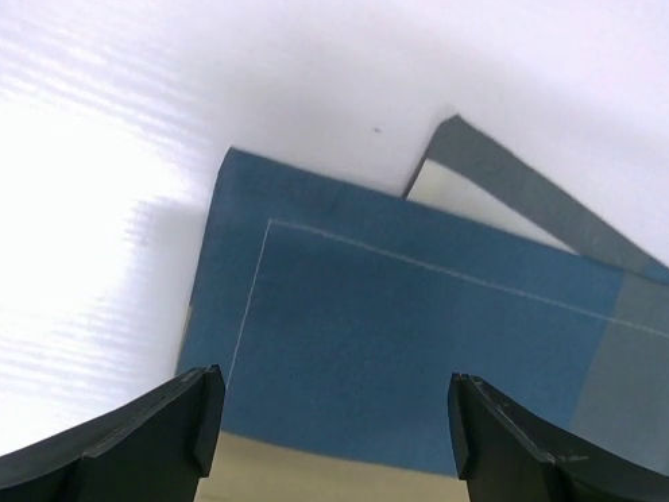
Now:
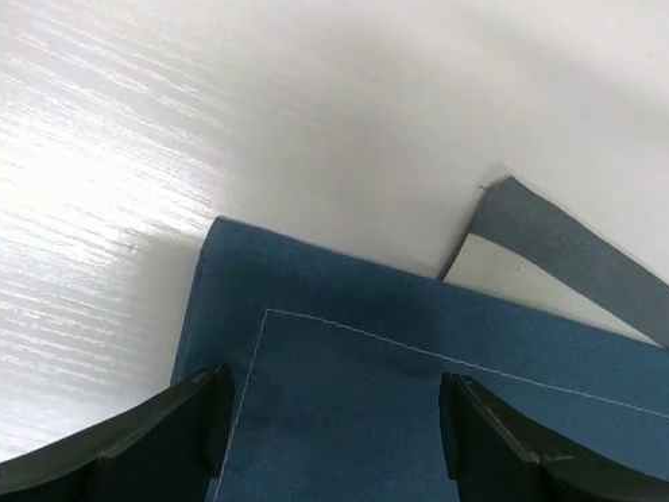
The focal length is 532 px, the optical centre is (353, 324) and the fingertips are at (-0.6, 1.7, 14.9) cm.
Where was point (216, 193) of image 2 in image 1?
[213, 154]
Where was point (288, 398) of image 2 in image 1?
[287, 293]
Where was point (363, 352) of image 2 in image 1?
[343, 257]
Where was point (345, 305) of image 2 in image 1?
[330, 217]
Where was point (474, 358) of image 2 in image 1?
[432, 260]
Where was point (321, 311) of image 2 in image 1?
[312, 221]
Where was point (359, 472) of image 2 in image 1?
[344, 353]
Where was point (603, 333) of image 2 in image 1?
[534, 244]
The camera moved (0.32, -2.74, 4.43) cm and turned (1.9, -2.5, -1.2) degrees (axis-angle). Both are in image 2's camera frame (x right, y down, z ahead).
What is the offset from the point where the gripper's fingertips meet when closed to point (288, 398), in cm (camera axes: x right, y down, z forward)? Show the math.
Same point in image 1: (287, 293)
Lens distortion: small
Without the rotation = (287, 293) rotated by (-1.9, 2.5, 1.2) degrees = (311, 310)
Parallax in y = 310 - 398 = -88 px
Pixels from centre = 310 - 324 = -14 px
Depth = (focal length · move down - pixels from centre · move ahead) / parallax = (532 · (-2.74) - (-14) · 4.43) / (-88) = (-1457.68 - (-62.02)) / (-88) = -1395.66 / (-88) = 15.9 cm
Right of the camera = (x - centre x) · depth / focal length = (288 - 353) · 15.9 / 532 = -1.9 cm
Down from the camera = (y - centre y) · depth / focal length = (398 - 324) · 15.9 / 532 = 2.2 cm
Offset = (right, down, depth) - fingertips = (-1.9, 2.2, 15.9) - (-0.6, 1.7, 14.9) = (-1.3, 0.5, 1.0) cm
Is that point where the fingertips would close? maybe
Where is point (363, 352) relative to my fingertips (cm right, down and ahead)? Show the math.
Same point in image 1: (343, 257)
Lens distortion: small
Without the rotation = (343, 257) rotated by (-1.9, 2.5, 1.2) degrees = (367, 275)
Parallax in y = 275 - 352 = -77 px
Pixels from centre = 275 - 324 = -49 px
Depth = (focal length · move down - pixels from centre · move ahead) / parallax = (532 · (-2.74) - (-49) · 4.43) / (-77) = (-1457.68 - (-217.07)) / (-77) = -1240.61 / (-77) = 16.1 cm
Right of the camera = (x - centre x) · depth / focal length = (363 - 353) · 16.1 / 532 = 0.3 cm
Down from the camera = (y - centre y) · depth / focal length = (352 - 324) · 16.1 / 532 = 0.8 cm
Offset = (right, down, depth) - fingertips = (0.3, 0.8, 16.1) - (-0.6, 1.7, 14.9) = (0.9, -0.9, 1.2) cm
Is that point where the fingertips would close? maybe
